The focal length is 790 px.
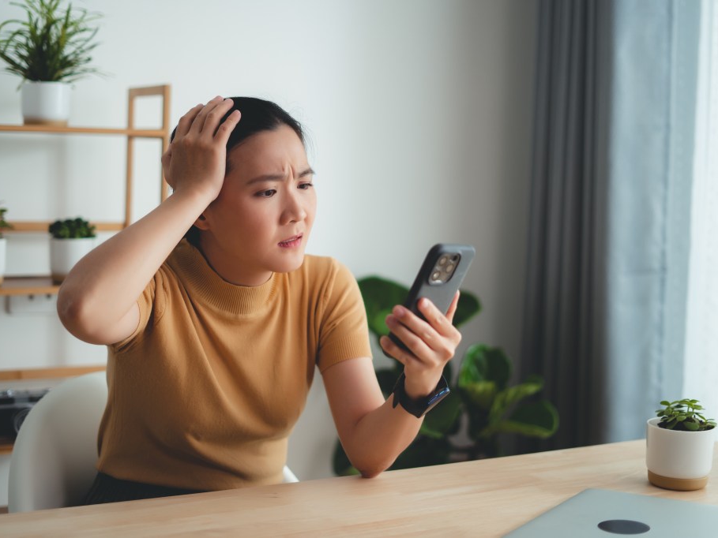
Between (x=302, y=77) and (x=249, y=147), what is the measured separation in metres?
1.54

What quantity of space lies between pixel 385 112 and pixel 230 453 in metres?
1.80

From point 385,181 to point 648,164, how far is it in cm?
88

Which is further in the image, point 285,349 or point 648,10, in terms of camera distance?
point 648,10

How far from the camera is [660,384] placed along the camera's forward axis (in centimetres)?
242

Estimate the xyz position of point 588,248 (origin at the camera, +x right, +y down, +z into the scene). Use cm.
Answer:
(75, -7, 261)

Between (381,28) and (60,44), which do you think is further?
(381,28)

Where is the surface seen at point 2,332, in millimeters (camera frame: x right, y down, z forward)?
(-1073, 192, 2372)

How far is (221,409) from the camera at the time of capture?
1.21 meters

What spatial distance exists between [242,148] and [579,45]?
5.87 feet

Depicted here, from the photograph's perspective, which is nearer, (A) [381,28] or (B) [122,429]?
(B) [122,429]

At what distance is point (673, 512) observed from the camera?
38.6 inches

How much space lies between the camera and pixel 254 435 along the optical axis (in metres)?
1.25

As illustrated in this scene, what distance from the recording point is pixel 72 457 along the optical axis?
128 centimetres

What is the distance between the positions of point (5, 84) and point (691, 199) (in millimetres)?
2031

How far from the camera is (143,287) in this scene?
107cm

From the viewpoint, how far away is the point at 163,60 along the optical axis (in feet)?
8.14

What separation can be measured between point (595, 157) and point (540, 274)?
50 centimetres

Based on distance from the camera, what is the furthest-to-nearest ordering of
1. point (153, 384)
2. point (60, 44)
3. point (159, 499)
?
point (60, 44)
point (153, 384)
point (159, 499)

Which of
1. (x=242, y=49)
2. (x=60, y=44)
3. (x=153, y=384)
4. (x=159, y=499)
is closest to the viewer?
(x=159, y=499)

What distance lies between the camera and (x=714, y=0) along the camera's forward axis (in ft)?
7.36

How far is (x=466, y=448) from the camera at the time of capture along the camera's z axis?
8.89ft

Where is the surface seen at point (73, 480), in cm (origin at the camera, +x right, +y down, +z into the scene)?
(-46, 34, 128)
